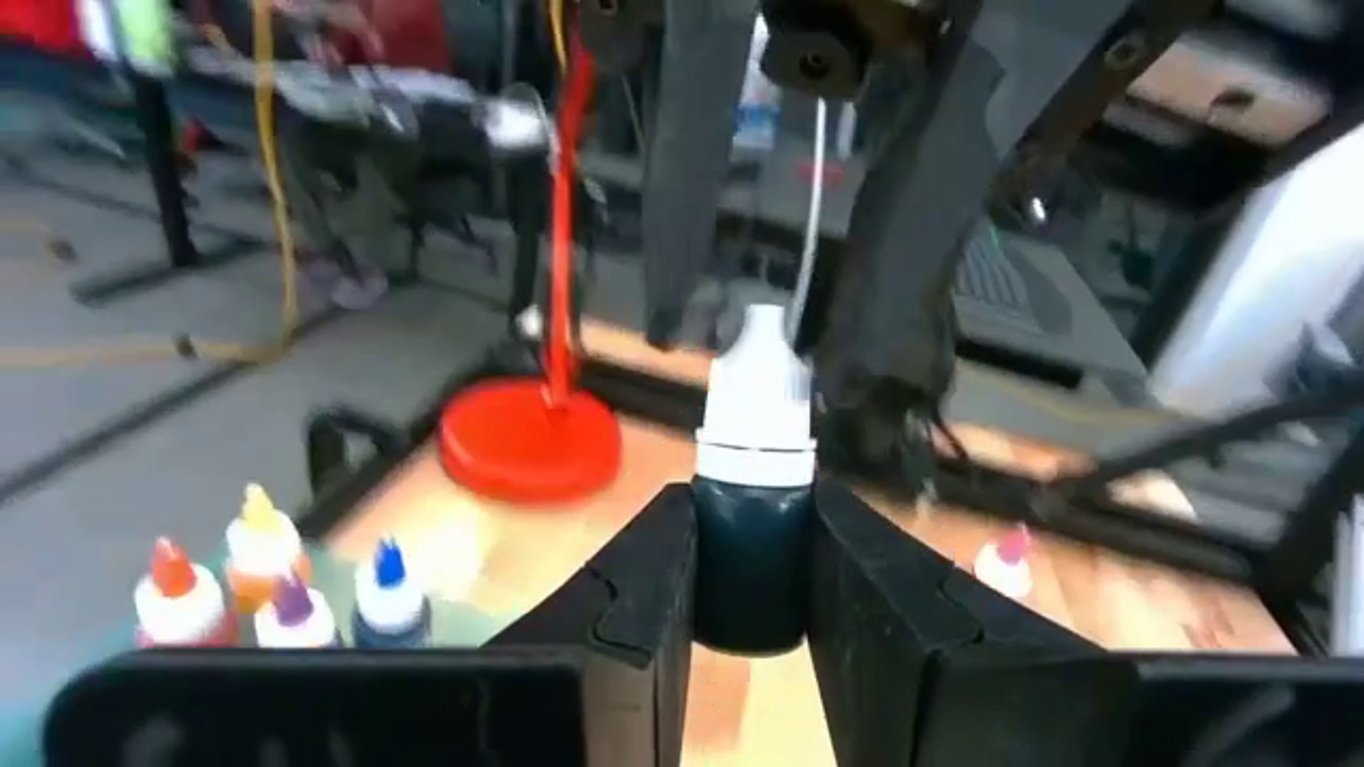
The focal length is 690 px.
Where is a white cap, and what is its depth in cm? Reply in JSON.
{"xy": [755, 446], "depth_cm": 10.0}
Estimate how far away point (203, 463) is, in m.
1.647
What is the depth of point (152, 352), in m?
2.001
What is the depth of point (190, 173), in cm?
320.0
